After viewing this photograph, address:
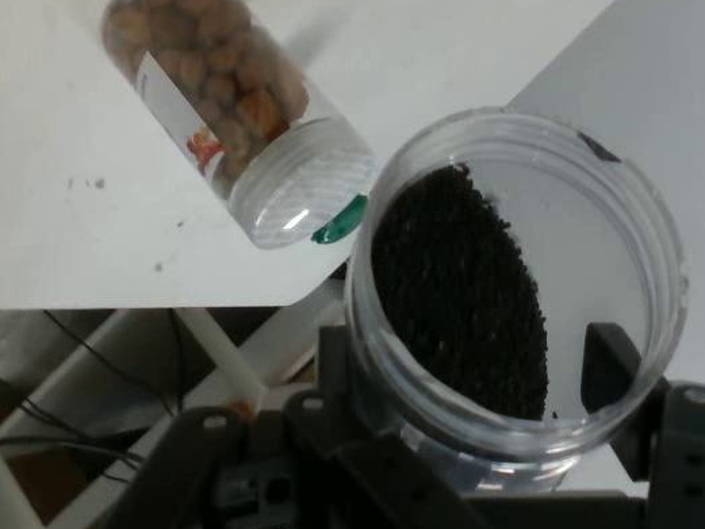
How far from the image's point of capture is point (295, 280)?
0.780 meters

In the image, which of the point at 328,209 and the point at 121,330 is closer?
the point at 328,209

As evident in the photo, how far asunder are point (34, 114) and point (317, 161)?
0.147 metres

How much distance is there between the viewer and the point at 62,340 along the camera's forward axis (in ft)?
5.202

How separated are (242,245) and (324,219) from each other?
0.914ft

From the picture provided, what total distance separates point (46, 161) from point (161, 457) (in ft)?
1.056

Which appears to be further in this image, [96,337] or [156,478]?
[96,337]

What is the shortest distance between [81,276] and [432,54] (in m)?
0.288

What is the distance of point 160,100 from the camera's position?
0.348 meters

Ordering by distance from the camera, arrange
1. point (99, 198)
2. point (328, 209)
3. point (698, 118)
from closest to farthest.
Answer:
point (328, 209), point (99, 198), point (698, 118)

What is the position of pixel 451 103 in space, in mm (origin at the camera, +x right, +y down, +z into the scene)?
(82, -134, 682)

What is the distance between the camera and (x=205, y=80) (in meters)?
0.338

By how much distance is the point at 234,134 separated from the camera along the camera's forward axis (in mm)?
331

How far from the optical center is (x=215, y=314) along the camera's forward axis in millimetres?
1383

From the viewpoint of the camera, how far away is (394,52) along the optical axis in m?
0.552

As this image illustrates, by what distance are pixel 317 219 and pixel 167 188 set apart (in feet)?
0.558

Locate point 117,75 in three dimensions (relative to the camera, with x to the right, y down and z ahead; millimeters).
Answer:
(-113, -91, 394)

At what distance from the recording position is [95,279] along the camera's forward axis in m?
0.534

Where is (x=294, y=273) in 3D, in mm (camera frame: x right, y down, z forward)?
(-55, 9, 767)

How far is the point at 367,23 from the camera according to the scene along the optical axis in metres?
0.503

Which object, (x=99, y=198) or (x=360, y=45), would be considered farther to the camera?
(x=360, y=45)

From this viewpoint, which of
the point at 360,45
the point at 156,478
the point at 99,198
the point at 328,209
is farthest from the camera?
the point at 360,45

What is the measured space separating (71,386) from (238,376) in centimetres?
36.6
